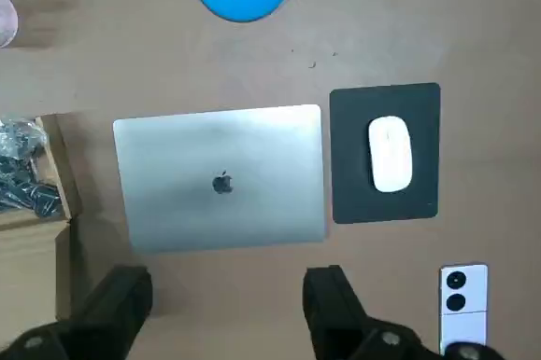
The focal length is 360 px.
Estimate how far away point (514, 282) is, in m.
0.586
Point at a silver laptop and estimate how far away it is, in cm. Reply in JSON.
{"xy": [216, 179], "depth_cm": 55.1}
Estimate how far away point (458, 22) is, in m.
0.510
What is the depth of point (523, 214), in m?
0.563
